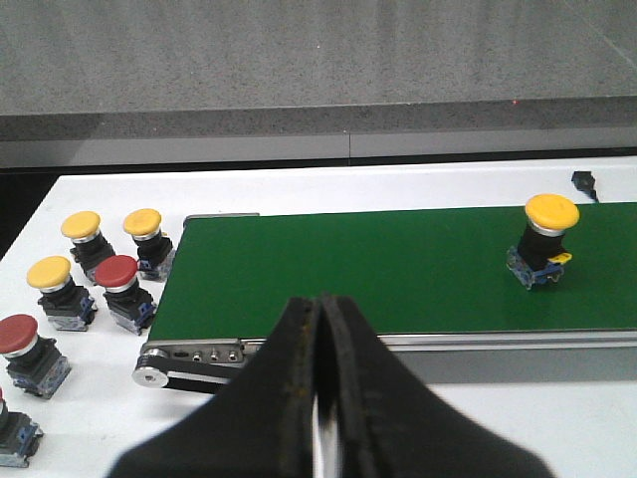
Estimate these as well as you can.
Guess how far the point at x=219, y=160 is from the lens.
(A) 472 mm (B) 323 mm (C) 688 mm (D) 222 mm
(C)
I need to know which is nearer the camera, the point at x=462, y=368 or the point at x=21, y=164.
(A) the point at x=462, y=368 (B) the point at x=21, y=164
(A)
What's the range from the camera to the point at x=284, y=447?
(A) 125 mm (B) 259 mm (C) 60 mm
(C)
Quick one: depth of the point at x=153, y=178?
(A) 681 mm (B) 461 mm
(A)
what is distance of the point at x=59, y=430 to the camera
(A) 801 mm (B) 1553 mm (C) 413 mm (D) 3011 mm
(C)
